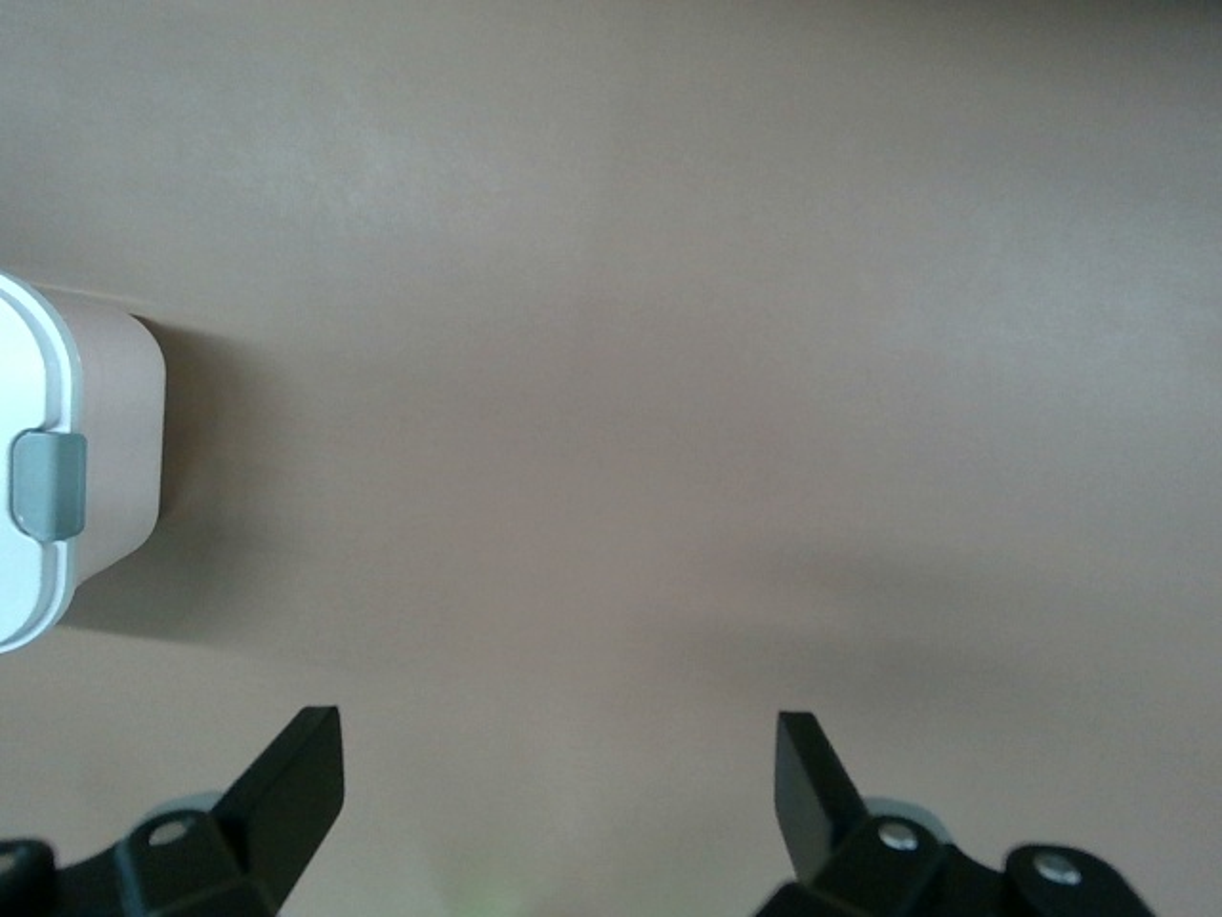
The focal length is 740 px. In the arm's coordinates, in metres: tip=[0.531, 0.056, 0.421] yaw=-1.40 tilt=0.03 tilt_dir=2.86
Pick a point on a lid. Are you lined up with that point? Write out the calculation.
Lid: pixel (41, 362)
Going straight down, the gripper lands at: (604, 459)
Offset right in the image ≈ -0.323 m
Offset up in the image ≈ 0.083 m
Image right, in the arm's axes = (cos(yaw), sin(yaw)) = (cos(-1.40), sin(-1.40)) = (0.170, -0.985)
Image up, in the arm's axes = (-sin(yaw), cos(yaw)) = (0.985, 0.170)
Move = offset right × image right + offset up × image up = -0.323 × (0.170, -0.985) + 0.083 × (0.985, 0.170) = (0.027, 0.332) m
New position = tip + move = (0.531, 0.056) + (0.027, 0.332) = (0.558, 0.388) m
Distance to move = √(0.027² + 0.332²) = 0.333 m
Lined up (within 0.02 m)? 0.333 ≥ 0.02, so no
